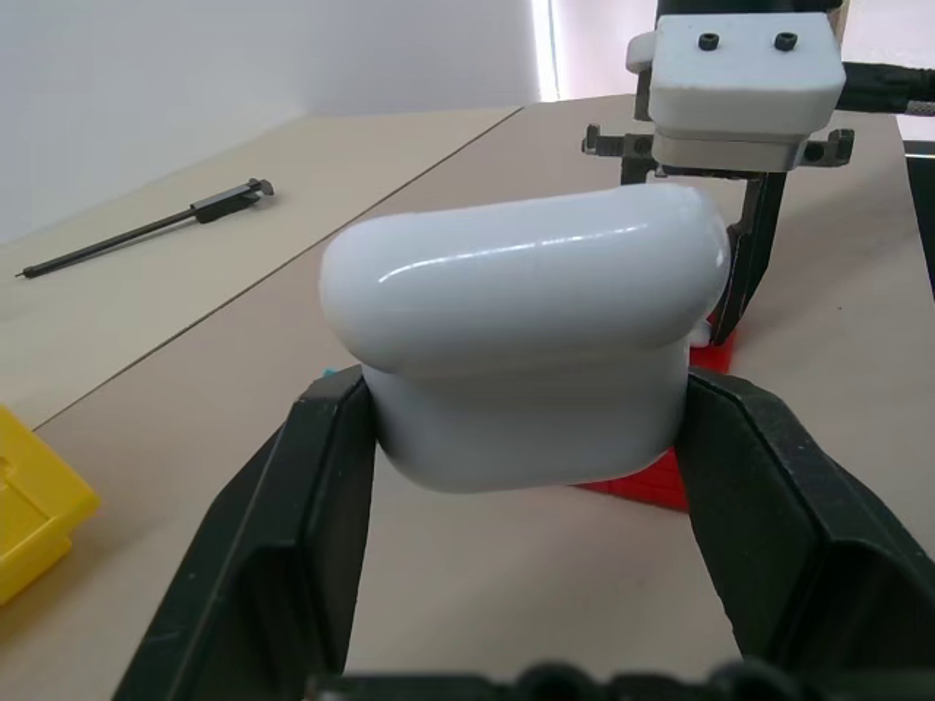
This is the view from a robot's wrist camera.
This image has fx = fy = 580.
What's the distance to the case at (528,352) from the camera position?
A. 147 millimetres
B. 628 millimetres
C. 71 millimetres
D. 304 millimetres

C. 71 millimetres

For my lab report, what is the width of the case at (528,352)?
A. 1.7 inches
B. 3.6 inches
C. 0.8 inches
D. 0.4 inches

A. 1.7 inches

